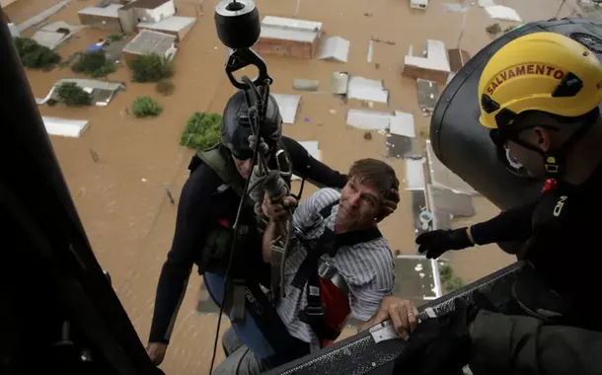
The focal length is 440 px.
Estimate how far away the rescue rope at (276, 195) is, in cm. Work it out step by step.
Edge pixels: (267, 117), (272, 300)
Real size ~ 36.7 cm
Size in the image = sqrt((272 - 267)**2 + (300 - 117)**2) = 183 px
Depth = focal length * real size / size in the image = 440 * 36.7 / 183 = 88.2 cm
